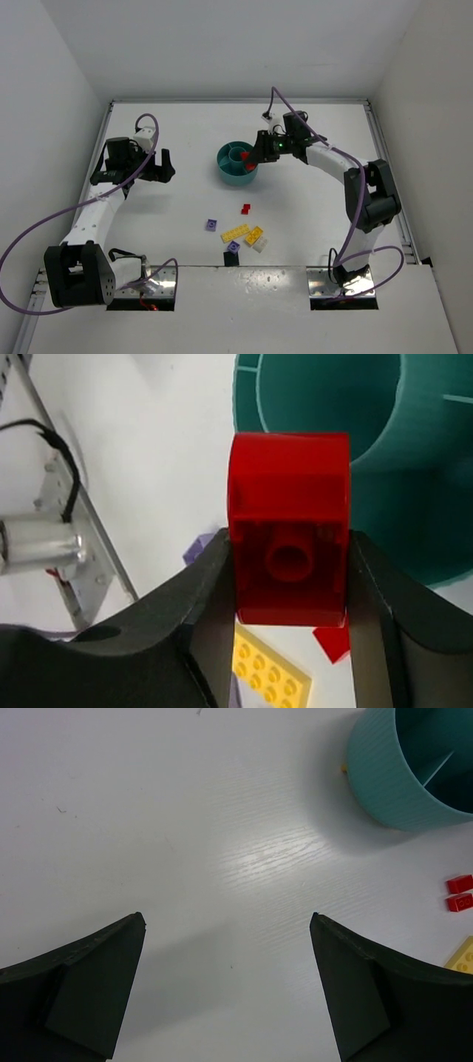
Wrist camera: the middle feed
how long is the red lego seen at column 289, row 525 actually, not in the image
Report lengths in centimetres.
~5.4 cm

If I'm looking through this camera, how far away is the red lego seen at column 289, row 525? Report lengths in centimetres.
~13.1 cm

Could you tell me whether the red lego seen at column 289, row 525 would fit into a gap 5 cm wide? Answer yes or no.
yes

